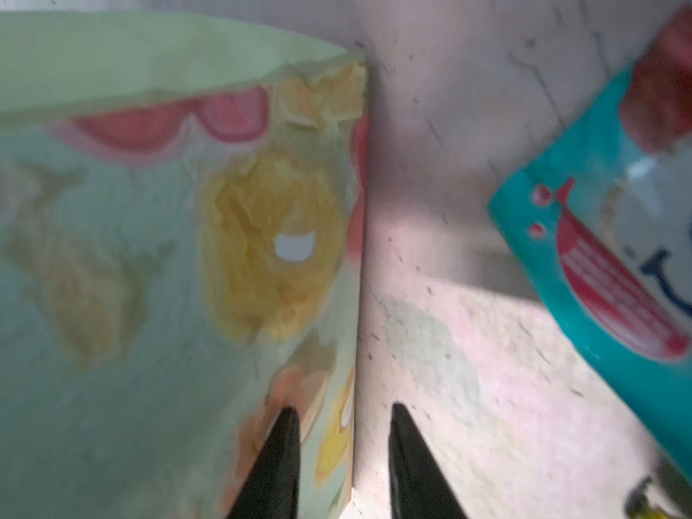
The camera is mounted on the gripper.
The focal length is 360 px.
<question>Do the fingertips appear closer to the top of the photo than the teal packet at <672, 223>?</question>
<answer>No.</answer>
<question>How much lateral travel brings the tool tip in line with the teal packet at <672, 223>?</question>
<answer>Right by 5.5 centimetres.</answer>
